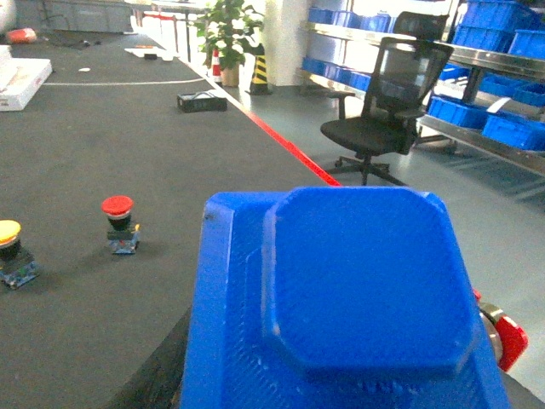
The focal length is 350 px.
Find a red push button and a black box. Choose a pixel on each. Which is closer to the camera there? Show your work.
Red push button: pixel (120, 223), depth ≈ 46.3 cm
Black box: pixel (202, 101), depth ≈ 107.7 cm
Comparison: 46.3 < 107.7
Closer: red push button
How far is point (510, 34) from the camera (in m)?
2.355
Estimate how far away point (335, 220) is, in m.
0.066
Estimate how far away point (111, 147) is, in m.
0.815
